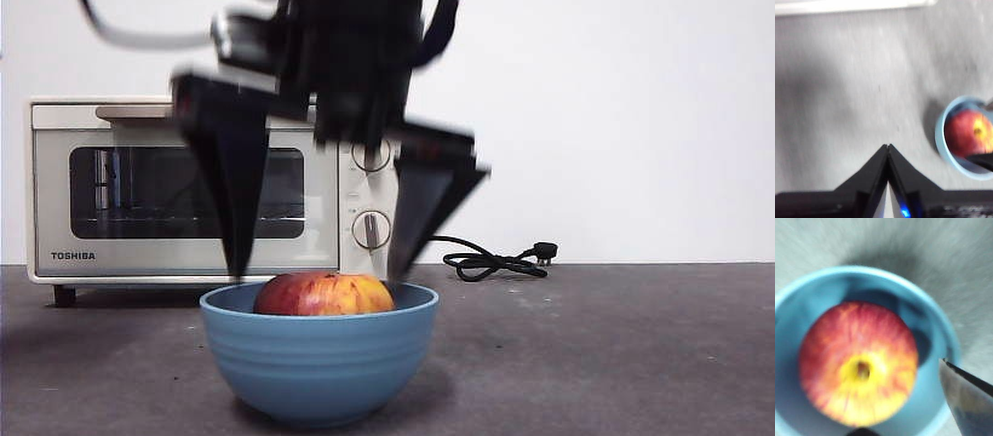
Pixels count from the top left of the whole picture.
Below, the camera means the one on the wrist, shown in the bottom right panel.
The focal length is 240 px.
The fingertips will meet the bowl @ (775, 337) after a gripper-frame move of 52 millimetres to the left, 8 millimetres up and 22 millimetres forward.
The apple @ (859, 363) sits 133 millimetres from the camera.
